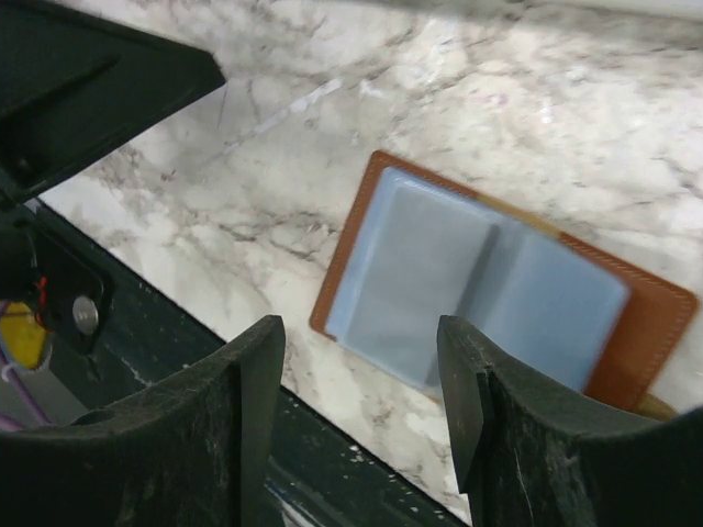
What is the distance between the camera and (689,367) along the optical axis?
7.18 inches

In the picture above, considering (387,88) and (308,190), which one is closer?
(387,88)

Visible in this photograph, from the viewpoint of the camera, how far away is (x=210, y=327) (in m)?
0.32

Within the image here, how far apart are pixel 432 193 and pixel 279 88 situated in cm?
11.4

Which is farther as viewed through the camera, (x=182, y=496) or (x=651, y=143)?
(x=651, y=143)

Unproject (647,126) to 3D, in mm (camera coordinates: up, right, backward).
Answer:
(55, 119, -183)

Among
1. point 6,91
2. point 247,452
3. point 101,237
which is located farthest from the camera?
point 101,237

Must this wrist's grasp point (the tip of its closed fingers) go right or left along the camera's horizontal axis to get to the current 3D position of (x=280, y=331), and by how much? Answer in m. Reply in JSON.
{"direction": "left", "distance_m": 0.024}

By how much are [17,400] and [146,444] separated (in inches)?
18.74

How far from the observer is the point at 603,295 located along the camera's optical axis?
0.532ft

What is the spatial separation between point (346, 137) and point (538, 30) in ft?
0.34

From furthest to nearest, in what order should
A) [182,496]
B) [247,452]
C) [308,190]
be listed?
[308,190]
[247,452]
[182,496]

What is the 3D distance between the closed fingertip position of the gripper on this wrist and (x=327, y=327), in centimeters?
11.1

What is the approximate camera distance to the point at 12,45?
0.15 meters

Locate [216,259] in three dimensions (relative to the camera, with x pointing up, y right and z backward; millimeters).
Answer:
(2, -85, -309)

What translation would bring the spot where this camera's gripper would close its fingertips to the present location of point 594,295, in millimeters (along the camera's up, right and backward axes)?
(8, 84, -15)

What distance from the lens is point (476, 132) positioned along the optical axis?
0.22 m

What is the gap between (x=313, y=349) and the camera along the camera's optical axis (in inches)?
10.91

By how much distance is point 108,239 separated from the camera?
14.26 inches

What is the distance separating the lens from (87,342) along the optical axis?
37.7 centimetres

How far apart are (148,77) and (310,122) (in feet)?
0.35

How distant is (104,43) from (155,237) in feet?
0.62

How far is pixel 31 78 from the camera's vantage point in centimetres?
15.6

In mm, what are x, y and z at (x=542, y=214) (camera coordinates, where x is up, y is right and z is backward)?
(22, 85, -206)

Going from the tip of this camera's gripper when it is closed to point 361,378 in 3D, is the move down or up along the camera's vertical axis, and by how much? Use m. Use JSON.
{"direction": "down", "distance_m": 0.044}

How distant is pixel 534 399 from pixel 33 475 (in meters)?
0.07

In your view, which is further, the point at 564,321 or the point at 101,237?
the point at 101,237
